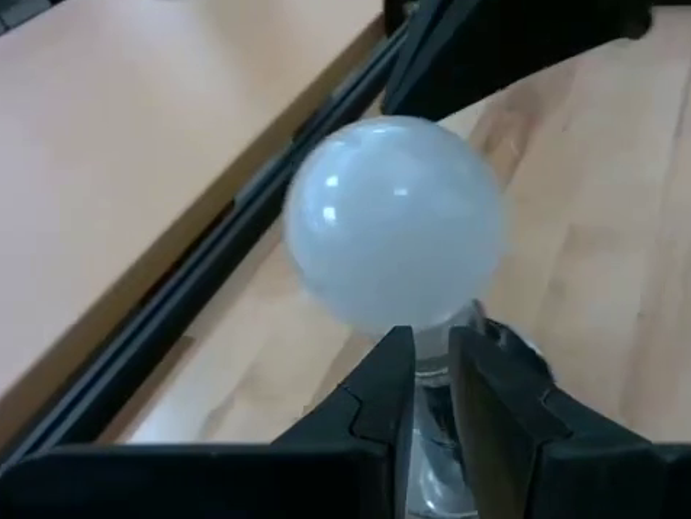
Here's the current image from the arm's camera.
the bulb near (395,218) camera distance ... 103 millimeters
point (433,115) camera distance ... 151 millimeters
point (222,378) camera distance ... 272 millimeters
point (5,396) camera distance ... 301 millimeters
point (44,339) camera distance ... 324 millimeters
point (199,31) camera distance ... 647 millimeters
